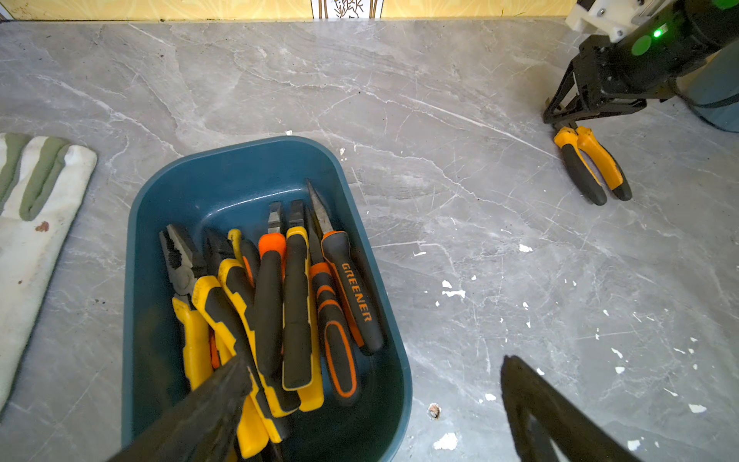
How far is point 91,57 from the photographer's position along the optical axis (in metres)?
0.339

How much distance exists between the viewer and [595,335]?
0.252 metres

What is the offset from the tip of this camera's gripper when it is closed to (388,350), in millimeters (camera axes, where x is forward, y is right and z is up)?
(89, 12, -35)

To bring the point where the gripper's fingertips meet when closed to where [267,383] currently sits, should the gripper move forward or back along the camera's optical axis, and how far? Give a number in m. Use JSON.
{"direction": "forward", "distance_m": 0.055}

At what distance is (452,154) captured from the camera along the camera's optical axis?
1.071 ft

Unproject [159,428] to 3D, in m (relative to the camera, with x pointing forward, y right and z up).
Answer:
(0.065, -0.054, -0.049)

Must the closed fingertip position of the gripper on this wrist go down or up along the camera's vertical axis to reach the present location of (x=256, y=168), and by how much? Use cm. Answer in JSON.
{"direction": "up", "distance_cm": 10.0}

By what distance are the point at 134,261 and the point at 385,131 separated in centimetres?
27.4

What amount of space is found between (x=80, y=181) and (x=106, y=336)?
0.507 ft

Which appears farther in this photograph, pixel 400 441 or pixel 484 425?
pixel 484 425

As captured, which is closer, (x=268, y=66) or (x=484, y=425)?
(x=484, y=425)

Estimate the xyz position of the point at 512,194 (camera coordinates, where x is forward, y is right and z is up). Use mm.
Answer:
(310, 168, 32)

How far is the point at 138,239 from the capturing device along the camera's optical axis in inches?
7.40

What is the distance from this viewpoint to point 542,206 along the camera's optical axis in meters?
0.306

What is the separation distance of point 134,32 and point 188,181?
12.36 inches

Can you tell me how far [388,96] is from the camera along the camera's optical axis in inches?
14.13

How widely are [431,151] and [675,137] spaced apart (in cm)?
37.7

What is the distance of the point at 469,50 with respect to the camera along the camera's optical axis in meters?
0.417

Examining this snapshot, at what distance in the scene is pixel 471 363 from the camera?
0.764 ft

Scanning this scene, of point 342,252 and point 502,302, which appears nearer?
point 342,252

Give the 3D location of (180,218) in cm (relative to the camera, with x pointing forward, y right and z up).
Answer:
(23.4, -17.3, 0.4)

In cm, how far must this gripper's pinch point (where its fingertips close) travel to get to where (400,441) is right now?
9.0

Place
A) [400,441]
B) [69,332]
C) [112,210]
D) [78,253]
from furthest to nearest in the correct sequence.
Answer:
[112,210] → [78,253] → [69,332] → [400,441]

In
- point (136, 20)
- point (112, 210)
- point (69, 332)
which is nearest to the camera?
point (69, 332)

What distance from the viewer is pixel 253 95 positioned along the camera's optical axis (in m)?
0.337

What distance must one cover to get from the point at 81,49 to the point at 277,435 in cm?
50.7

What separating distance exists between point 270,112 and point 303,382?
0.300m
